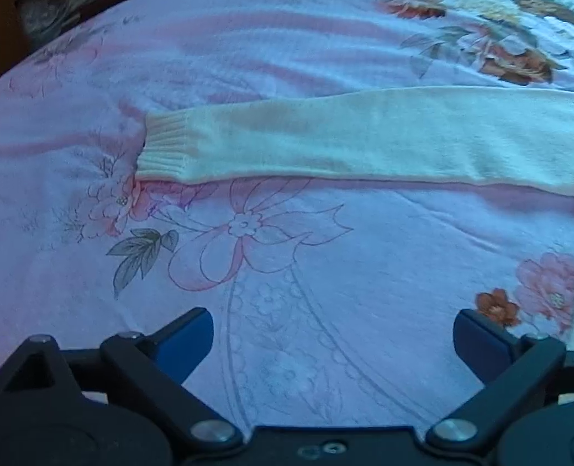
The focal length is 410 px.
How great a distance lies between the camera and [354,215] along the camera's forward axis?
26.5cm

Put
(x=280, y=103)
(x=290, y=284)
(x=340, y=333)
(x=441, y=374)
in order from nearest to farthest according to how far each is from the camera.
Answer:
(x=441, y=374) → (x=340, y=333) → (x=290, y=284) → (x=280, y=103)

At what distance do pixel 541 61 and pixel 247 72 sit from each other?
0.326 meters

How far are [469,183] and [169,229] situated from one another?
0.213 meters

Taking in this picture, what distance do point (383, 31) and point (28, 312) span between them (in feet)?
1.410

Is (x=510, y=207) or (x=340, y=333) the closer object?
(x=340, y=333)

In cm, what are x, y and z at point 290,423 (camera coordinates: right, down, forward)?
(0.0, 9.4, 18.8)

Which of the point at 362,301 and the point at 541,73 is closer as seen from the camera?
the point at 362,301

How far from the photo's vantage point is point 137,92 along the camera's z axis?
36.5 centimetres

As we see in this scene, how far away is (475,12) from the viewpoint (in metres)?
0.438

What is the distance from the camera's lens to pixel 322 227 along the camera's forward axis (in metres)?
0.261

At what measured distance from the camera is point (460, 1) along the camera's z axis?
1.523 feet

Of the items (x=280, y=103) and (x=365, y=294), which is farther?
(x=280, y=103)

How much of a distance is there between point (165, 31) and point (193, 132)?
0.653ft

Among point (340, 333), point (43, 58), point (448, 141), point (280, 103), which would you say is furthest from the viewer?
point (43, 58)

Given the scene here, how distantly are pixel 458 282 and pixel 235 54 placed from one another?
0.311 meters

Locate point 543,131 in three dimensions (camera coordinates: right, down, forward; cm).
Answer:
(22.4, -8.9, 30.4)

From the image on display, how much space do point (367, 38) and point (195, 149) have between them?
229 mm

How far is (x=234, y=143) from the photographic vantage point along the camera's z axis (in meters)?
0.316

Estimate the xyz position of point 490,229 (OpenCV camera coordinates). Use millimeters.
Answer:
(134, -2, 249)

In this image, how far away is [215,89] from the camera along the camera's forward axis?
36.0 cm

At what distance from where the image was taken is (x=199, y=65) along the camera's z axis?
1.263 feet

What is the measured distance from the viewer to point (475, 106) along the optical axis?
32.7cm
